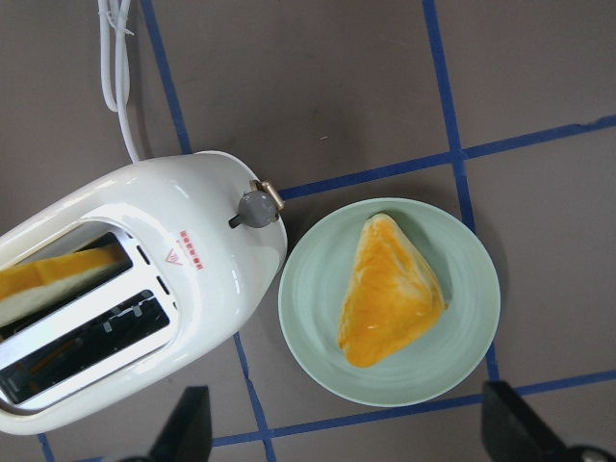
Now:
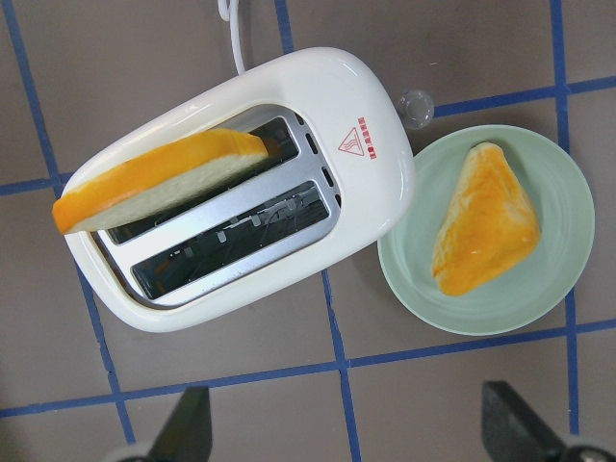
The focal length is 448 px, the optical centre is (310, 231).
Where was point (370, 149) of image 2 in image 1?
[195, 260]
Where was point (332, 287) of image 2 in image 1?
[247, 357]
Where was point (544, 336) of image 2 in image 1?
[468, 402]
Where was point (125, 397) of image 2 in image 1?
out of view
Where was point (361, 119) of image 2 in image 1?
[183, 233]
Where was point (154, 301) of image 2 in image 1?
[18, 406]
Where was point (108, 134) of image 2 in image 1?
[22, 220]
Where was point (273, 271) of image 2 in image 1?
[125, 376]
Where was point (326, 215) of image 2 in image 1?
[168, 322]
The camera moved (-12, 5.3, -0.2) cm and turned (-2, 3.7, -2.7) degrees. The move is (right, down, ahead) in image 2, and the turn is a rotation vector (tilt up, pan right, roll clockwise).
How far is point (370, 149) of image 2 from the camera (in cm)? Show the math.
In image 1: (195, 260)
Lens distortion: small
With the camera's turn undone = (195, 260) rotated by (2, -3.7, 2.7) degrees = (163, 238)
Shift in x = 163 - 370 = -207 px
Pixels from centre = 163 - 310 = -147 px
Depth = (focal length * move right - pixels from centre * move ahead) / shift = (448 * (-12) - (-147) * (-0.2)) / (-207) = (-5376 - 29.4) / (-207) = -5405.4 / (-207) = 26.1 cm
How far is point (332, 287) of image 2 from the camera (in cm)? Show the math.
In image 1: (247, 357)
Lens distortion: small
With the camera's turn undone = (247, 357) rotated by (2, -3.7, 2.7) degrees = (212, 338)
Shift in x = 212 - 332 = -120 px
Pixels from centre = 212 - 310 = -98 px
Depth = (focal length * move right - pixels from centre * move ahead) / shift = (448 * (-12) - (-98) * (-0.2)) / (-120) = (-5376 - 19.6) / (-120) = -5395.6 / (-120) = 45.0 cm
